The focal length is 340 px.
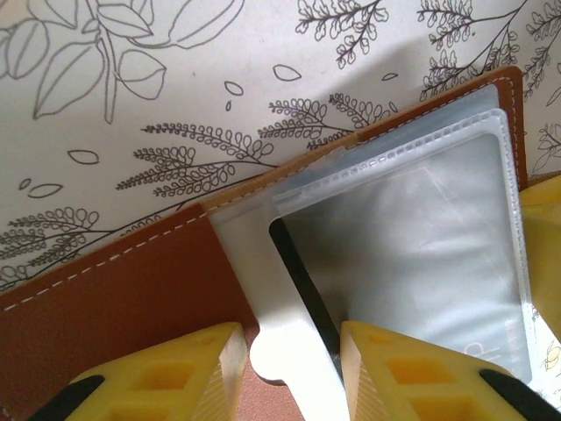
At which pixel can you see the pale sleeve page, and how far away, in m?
[264,290], 0.089 m

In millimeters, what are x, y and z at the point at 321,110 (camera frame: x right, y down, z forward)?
(9, -25, 86)

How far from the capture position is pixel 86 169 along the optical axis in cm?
7.1

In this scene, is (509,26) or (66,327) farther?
(509,26)

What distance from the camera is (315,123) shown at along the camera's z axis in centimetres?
8.6

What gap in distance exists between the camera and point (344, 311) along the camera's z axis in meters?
0.096

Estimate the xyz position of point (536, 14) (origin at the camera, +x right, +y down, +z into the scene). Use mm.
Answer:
(76, -59, 102)

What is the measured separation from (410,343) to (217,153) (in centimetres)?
6.1

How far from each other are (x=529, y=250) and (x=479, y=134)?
0.039m

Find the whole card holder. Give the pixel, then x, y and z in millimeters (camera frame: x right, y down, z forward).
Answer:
(115, 299), at (-39, 20, 78)

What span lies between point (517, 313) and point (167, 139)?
0.126 m

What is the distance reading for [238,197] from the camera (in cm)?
8.3

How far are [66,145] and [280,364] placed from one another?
0.078 metres

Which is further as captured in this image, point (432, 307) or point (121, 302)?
point (432, 307)

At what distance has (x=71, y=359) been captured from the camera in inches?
3.08

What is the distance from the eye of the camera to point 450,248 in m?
0.101

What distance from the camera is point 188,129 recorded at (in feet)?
0.248

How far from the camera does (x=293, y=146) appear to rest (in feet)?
0.282

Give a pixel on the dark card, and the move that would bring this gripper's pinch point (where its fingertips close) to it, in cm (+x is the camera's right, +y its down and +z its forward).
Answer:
[302,276], offset (0.3, -1.7, -0.4)
